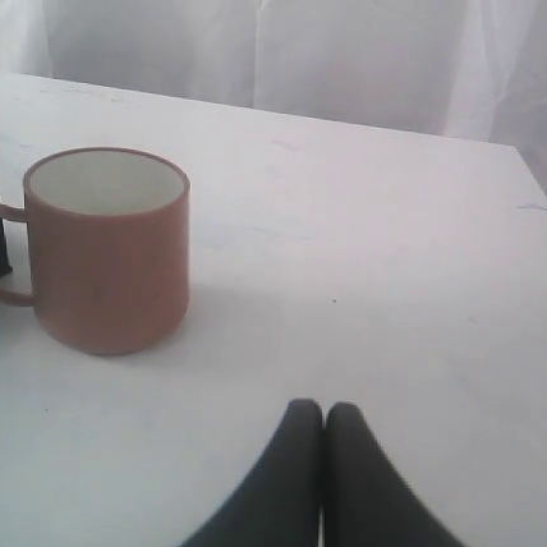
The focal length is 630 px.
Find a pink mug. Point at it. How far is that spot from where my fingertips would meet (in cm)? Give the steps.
Where the fingertips would meet: at (321, 447), depth ≈ 12.0 cm
Pink mug: at (110, 249), depth ≈ 31.4 cm
Ahead = object depth - fingertip depth = 31.4 - 12.0 = 19.4 cm
Right of the fingertips ≈ -10.6 cm
Down from the fingertips ≈ -4.7 cm
Total distance = √(ahead² + right² + down²) = √(19.4² + (-10.6)² + (-4.7)²) = 22.6 cm
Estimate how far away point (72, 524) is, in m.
0.28
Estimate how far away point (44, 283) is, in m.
0.34
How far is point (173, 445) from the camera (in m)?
0.32
